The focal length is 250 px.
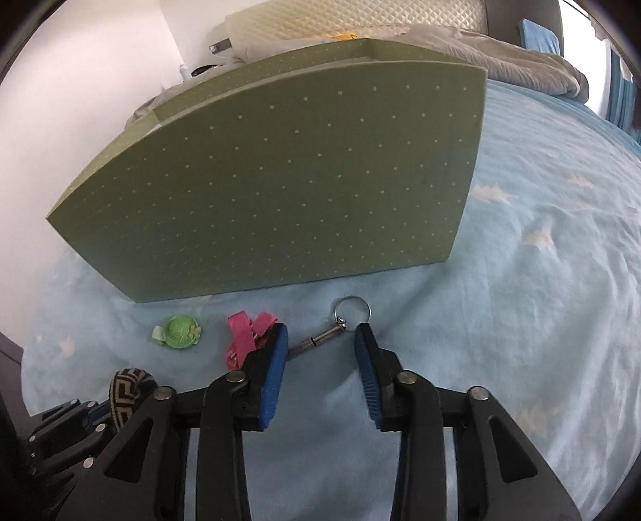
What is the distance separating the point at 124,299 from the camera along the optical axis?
0.167 m

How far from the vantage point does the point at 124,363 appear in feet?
0.424

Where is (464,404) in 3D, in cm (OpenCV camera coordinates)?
(5.1, 4.7, 6.5)

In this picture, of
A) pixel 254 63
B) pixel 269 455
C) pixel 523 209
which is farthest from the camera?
pixel 254 63

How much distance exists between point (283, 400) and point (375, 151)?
10.8 cm

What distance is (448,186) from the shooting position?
0.084 metres

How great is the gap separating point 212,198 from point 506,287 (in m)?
0.152

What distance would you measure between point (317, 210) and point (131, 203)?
0.082 meters

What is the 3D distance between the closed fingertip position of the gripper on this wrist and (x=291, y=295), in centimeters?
2.7

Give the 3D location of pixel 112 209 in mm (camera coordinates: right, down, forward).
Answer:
(-95, -27, 82)

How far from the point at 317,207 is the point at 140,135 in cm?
22.1

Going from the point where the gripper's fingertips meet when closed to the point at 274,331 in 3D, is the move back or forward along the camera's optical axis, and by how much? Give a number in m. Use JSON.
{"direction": "back", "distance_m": 0.020}

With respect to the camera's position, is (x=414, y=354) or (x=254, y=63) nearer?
(x=414, y=354)

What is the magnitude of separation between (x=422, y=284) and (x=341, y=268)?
0.045 metres

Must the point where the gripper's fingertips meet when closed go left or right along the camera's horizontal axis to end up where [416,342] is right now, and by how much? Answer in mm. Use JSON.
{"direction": "right", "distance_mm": 45}

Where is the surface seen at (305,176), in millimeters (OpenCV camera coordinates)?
(-4, -30, 79)

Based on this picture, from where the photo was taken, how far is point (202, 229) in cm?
9.7

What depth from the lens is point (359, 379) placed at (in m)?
0.102

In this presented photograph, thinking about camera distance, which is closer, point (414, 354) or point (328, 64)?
point (414, 354)

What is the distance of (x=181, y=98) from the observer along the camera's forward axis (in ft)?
0.582

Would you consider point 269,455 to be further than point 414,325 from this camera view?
No

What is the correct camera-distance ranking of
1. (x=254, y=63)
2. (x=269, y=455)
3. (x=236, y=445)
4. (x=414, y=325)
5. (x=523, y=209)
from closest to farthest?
1. (x=236, y=445)
2. (x=269, y=455)
3. (x=414, y=325)
4. (x=523, y=209)
5. (x=254, y=63)

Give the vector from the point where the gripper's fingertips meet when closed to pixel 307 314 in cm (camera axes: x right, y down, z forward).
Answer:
(-0.6, -1.2, -0.1)

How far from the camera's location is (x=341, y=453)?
8.1cm

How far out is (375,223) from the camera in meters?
0.101

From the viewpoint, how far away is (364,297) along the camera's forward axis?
12.7 centimetres

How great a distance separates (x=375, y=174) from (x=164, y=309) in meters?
0.160
